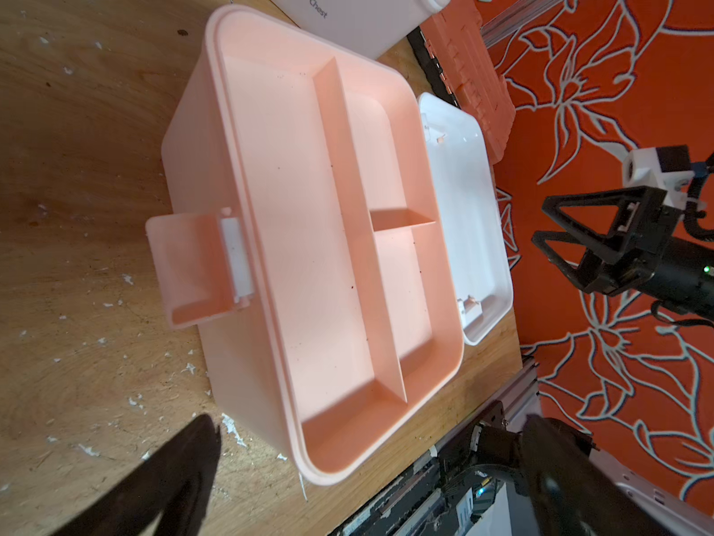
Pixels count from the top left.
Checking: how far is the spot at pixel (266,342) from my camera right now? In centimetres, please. About 13.2cm.
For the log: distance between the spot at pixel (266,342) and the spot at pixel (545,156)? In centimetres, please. About 72.5cm.
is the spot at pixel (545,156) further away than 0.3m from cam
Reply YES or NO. YES.
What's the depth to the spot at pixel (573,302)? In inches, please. About 24.4in.
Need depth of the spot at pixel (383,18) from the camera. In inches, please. About 11.6in.
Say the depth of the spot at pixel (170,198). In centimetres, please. About 23.0cm.
